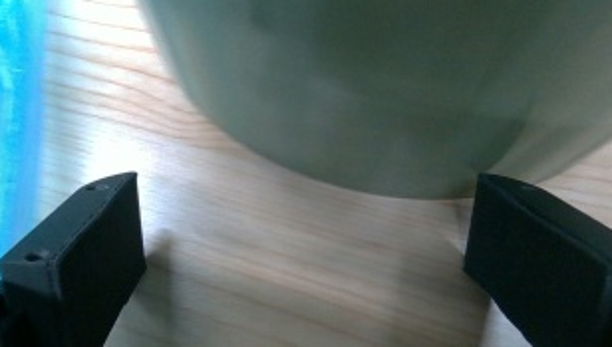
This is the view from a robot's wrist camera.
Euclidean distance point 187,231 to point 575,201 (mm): 100
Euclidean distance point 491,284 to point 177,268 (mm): 68
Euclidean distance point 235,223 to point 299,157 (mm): 23
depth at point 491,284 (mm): 86
